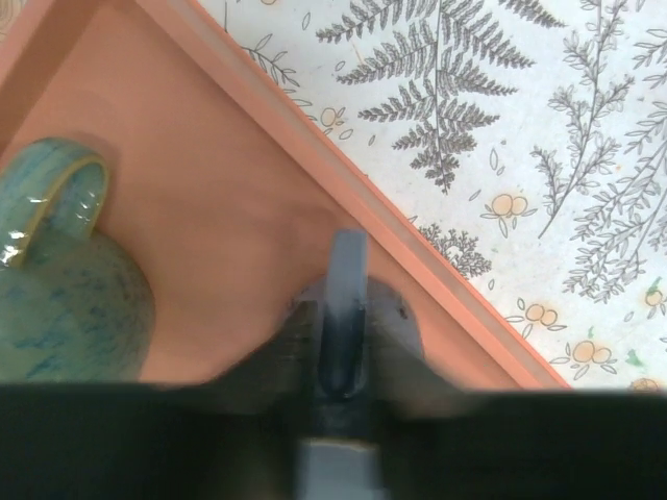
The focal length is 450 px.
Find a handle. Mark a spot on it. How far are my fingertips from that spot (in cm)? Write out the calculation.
Where the fingertips would meet: at (337, 311), depth ≈ 14.9 cm
Handle: at (54, 177), depth ≈ 15.0 cm
Ahead = object depth - fingertip depth = 15.0 - 14.9 = 0.1 cm
Right of the fingertips ≈ -9.6 cm
Down from the fingertips ≈ -4.5 cm
Distance = √(ahead² + right² + down²) = √(0.1² + (-9.6)² + (-4.5)²) = 10.6 cm
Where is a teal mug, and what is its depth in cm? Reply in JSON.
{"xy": [27, 304], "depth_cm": 14.2}
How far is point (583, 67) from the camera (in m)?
0.190
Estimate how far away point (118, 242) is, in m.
0.211
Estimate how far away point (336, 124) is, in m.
0.203
